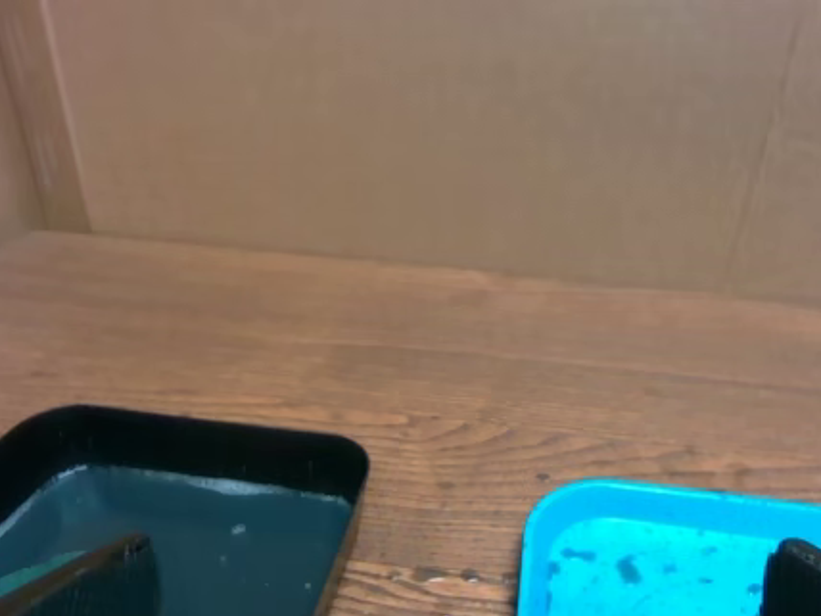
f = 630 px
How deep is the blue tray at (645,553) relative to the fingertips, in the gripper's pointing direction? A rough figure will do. 0.16 meters.
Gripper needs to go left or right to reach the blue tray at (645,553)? Right.
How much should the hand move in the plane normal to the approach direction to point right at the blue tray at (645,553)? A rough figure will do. 0.09 meters right; 0.16 meters down.
